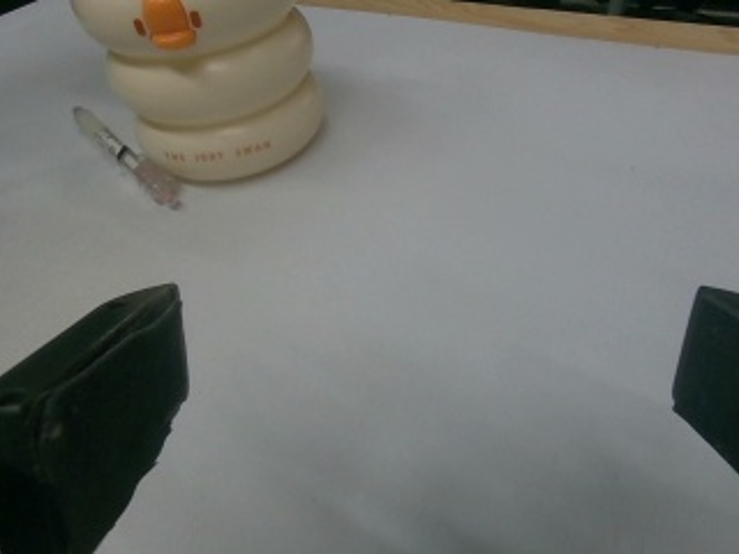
From the camera, the spot at pixel (426,45) is more distant than the spot at pixel (571,303) by 16.8 cm.
Relative to the camera, the holder @ (218,88) sits at a depth of 22.3 cm.
The camera sees the spot at pixel (550,312) at a depth of 18.9 cm.
The spot at pixel (566,162) appears at a camera distance of 24.8 cm.
The spot at pixel (31,271) appears at a camera distance of 23.9 cm.
The spot at pixel (331,442) sits 16.4 cm from the camera.
